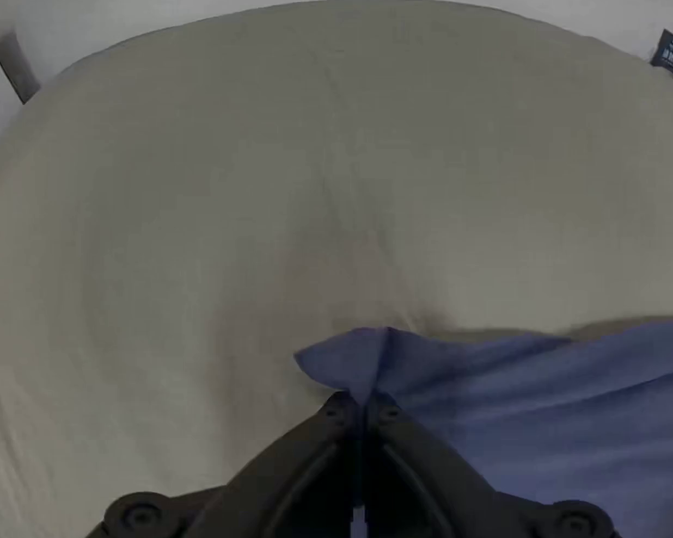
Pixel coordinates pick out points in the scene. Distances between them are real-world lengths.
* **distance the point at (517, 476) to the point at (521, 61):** 41.2 cm.
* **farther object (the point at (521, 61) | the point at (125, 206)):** The point at (521, 61).
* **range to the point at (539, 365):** 11.4 cm.
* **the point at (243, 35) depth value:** 35.4 cm.
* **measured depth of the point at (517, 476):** 9.6 cm.
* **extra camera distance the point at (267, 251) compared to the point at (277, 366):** 2.9 cm.
